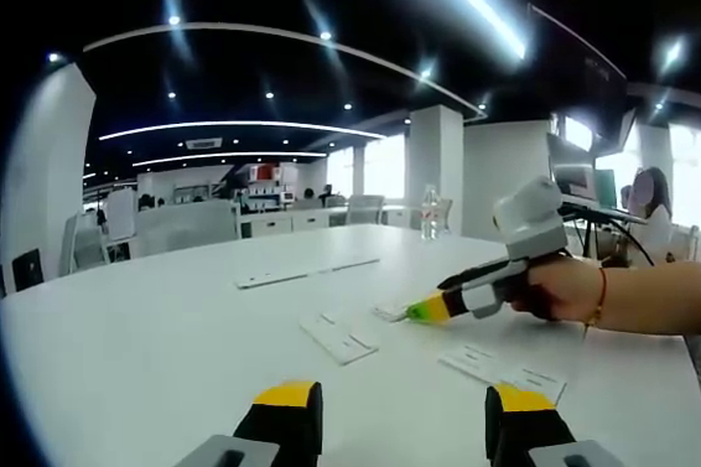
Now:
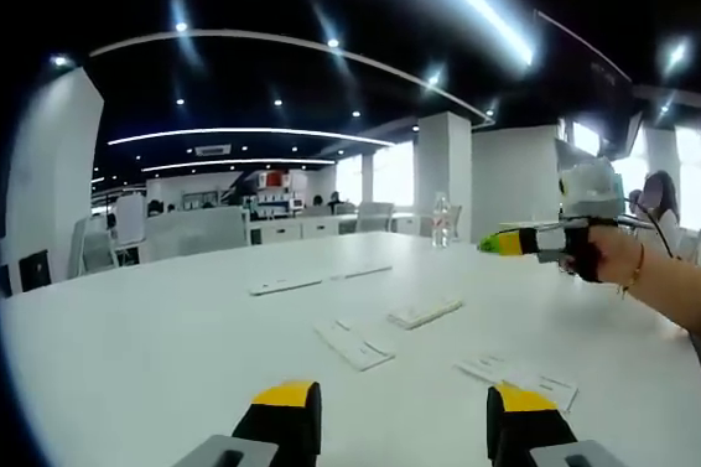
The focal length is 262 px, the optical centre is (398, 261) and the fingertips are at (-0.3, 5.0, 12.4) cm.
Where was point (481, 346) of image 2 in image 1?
[466, 340]
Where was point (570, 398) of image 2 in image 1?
[558, 392]
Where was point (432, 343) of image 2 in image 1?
[416, 336]
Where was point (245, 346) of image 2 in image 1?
[233, 340]
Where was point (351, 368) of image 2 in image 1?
[333, 361]
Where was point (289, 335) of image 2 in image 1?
[275, 328]
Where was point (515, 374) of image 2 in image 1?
[502, 369]
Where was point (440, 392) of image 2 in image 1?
[425, 386]
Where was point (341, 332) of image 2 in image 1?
[325, 325]
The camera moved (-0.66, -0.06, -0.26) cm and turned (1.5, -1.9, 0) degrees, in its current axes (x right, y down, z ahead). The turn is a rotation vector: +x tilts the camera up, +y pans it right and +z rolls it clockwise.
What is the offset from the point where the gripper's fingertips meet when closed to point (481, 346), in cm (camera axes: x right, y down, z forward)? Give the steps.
Match in image 1: (466, 340)
Lens distortion: small
Corrected for the turn = (466, 340) rotated by (-1.5, 1.9, 0) degrees = (476, 348)
Shift in x = 476 - 481 = -5 px, too small to triangulate
Depth by eye ≈ 25.3 cm
Right of the camera ≈ 8.6 cm
Down from the camera ≈ 8.8 cm
From the fingertips = (right, down, depth) - fingertips = (8.6, 8.8, 25.3) - (-0.3, 5.0, 12.4) = (8.9, 3.8, 12.9) cm
Would closing now pinch that exact spot? no
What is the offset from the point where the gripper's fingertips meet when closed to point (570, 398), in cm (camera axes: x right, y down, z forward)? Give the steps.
Match in image 1: (558, 392)
Lens distortion: too large to triangulate
Depth by eye ≈ 15.4 cm
Right of the camera ≈ 13.7 cm
Down from the camera ≈ 10.9 cm
From the fingertips = (right, down, depth) - fingertips = (13.7, 10.9, 15.4) - (-0.3, 5.0, 12.4) = (14.0, 5.9, 3.0) cm
Would closing now pinch that exact spot? no
